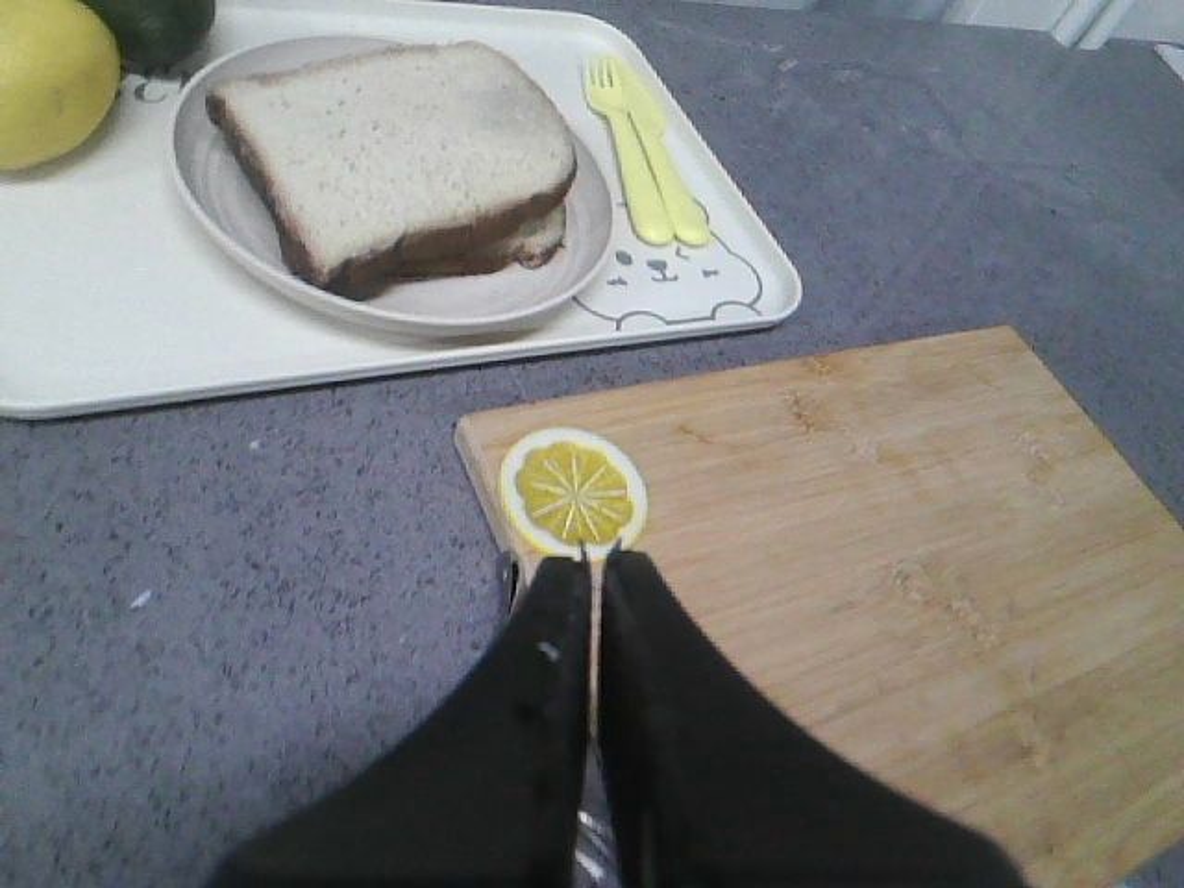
Before I do anything, I need to know how wide the bread at <400, 161> is. Measure in cm. Roughly is fine. Digits only.

14

